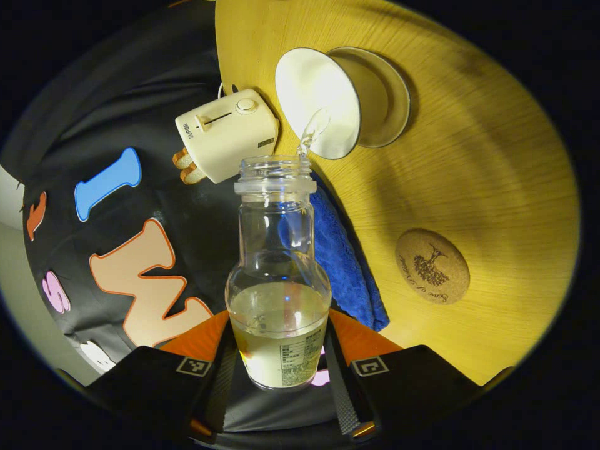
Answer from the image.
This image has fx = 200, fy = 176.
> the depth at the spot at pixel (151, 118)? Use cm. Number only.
34.2
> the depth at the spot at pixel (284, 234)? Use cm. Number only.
9.5
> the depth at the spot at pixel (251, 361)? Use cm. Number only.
9.4
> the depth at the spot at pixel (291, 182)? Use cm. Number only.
9.0
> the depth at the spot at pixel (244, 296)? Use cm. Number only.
9.1
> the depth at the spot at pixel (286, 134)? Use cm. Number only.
33.2
